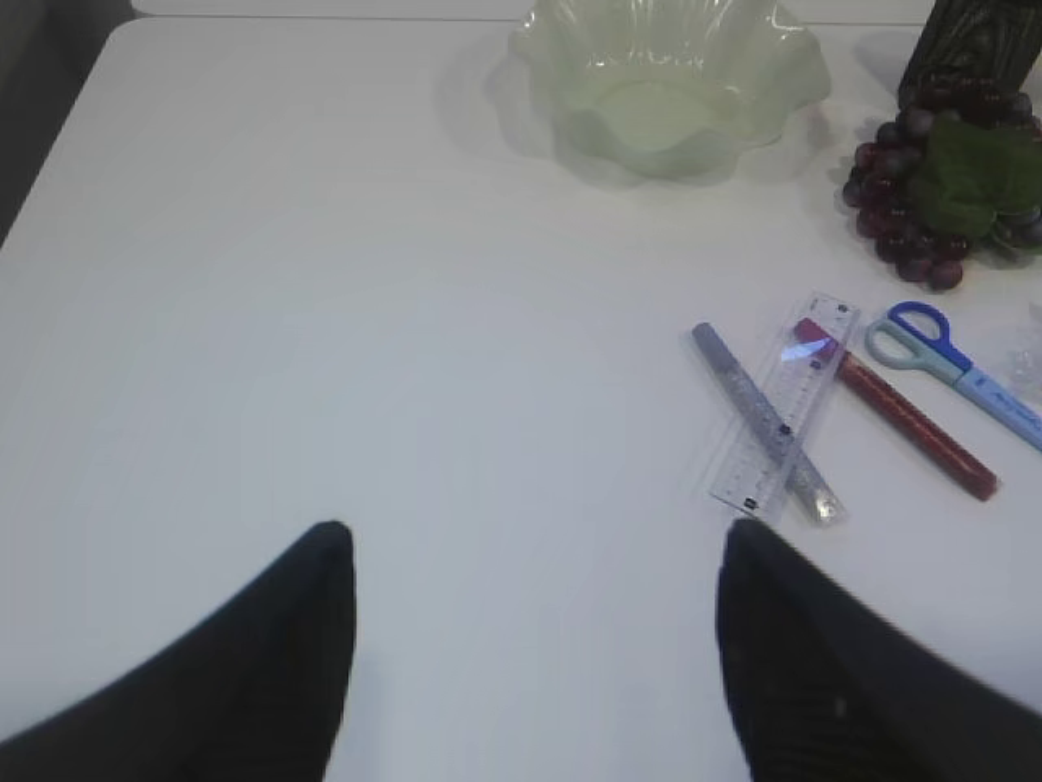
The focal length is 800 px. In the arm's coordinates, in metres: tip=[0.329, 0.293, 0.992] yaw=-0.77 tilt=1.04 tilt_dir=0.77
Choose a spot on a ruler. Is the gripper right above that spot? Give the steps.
Ruler: at (766, 463)
Spot straight below the gripper: below the picture
Error right in the picture ≈ 0.136 m
Error up in the picture ≈ 0.168 m
Picture right, in the arm's axes = (cos(yaw), sin(yaw)) = (cos(-0.77), sin(-0.77)) = (0.718, -0.696)
Picture up, in the arm's axes = (-sin(yaw), cos(yaw)) = (0.696, 0.718)
Move = error right * picture right + error up * picture up = 0.136 * (0.718, -0.696) + 0.168 * (0.696, 0.718) = (0.215, 0.026) m
Target = tip + move = (0.329, 0.293) + (0.215, 0.026) = (0.544, 0.319) m
Distance to move = sqrt(0.215^2 + 0.026^2) = 0.217 m
Lined up (within 0.02 m)? 0.217 >= 0.02, so no
